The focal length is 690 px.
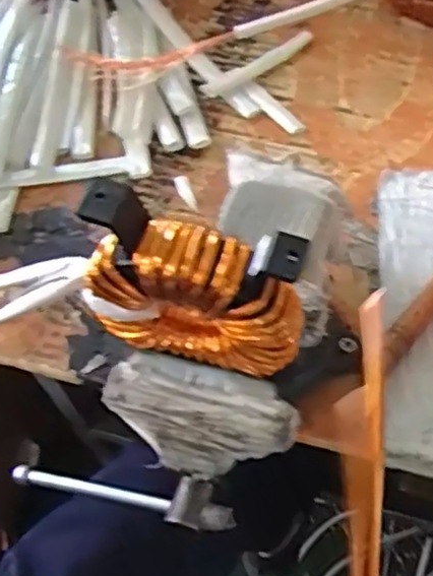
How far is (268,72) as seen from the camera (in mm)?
716

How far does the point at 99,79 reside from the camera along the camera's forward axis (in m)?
0.695

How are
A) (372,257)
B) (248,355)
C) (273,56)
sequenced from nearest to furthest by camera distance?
1. (248,355)
2. (372,257)
3. (273,56)

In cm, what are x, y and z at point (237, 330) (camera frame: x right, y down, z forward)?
(1.1, 2.2, 34.3)

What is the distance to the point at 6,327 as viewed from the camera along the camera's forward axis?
57.3 centimetres

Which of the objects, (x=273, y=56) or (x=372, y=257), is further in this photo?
(x=273, y=56)

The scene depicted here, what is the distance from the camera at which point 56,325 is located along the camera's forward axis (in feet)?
1.864

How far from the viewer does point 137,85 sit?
2.191 feet

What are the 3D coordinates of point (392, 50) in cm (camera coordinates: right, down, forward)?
(18.6, -24.8, 71.8)

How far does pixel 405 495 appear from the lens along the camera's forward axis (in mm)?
1086

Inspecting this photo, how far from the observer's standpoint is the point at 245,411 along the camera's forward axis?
0.371 meters

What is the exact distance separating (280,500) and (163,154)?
0.517 meters

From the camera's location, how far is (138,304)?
0.363m

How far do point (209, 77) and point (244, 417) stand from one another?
1.419ft

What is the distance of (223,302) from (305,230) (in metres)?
0.142

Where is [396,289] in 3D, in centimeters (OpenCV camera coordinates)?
(14.7, 0.1, 54.7)

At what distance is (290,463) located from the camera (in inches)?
36.85

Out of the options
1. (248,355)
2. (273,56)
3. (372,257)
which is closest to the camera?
(248,355)

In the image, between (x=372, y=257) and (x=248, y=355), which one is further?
(x=372, y=257)

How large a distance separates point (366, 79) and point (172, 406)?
1.501 feet

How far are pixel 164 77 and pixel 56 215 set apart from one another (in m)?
0.164

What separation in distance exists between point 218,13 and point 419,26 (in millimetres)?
221
